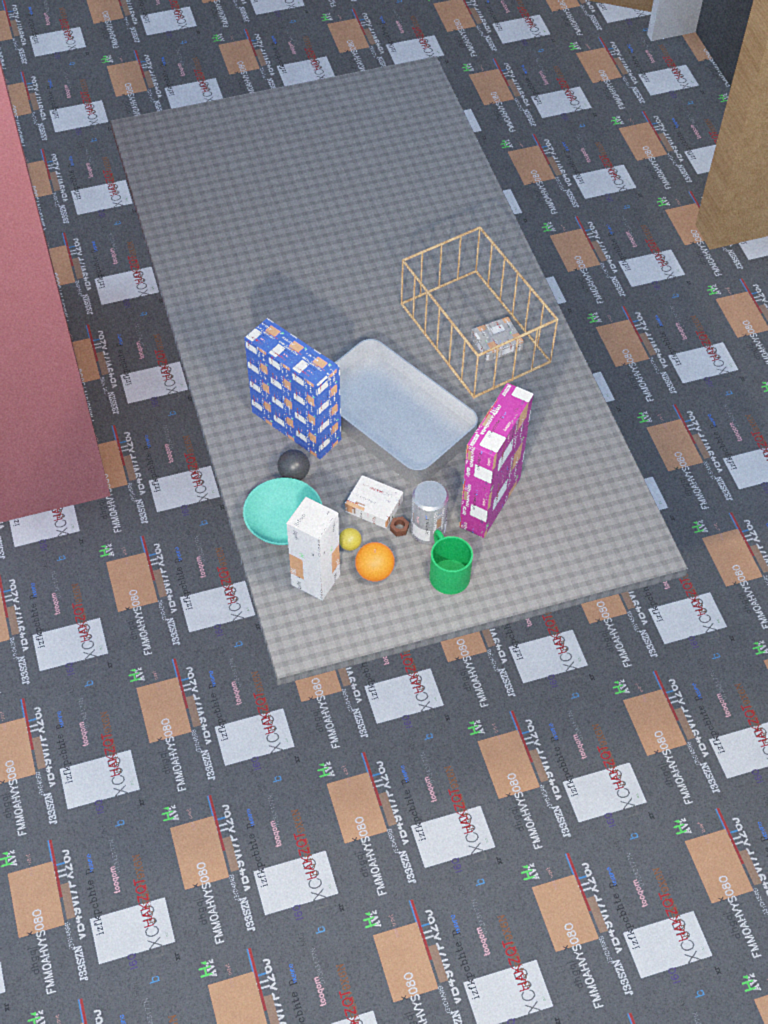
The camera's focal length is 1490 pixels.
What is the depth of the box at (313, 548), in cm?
270.6
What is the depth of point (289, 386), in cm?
277.6
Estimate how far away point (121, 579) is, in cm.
376.5
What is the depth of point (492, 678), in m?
3.62
